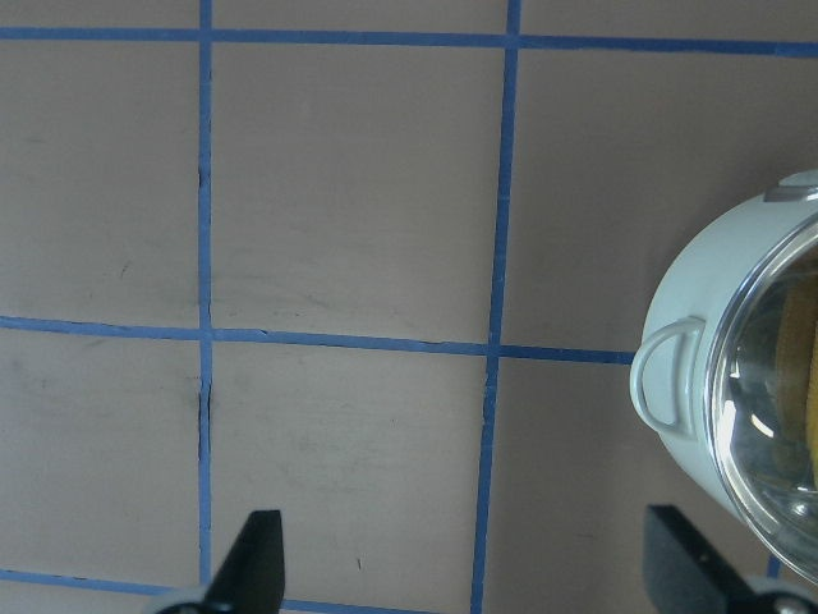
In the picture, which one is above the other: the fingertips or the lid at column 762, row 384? the lid at column 762, row 384
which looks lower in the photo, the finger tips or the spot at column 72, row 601 the spot at column 72, row 601
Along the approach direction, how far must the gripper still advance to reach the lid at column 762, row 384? approximately 269 millimeters
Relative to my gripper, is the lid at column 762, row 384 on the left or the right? right
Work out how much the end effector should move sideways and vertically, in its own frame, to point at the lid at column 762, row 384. right by 243 millimeters, then down by 26 millimeters
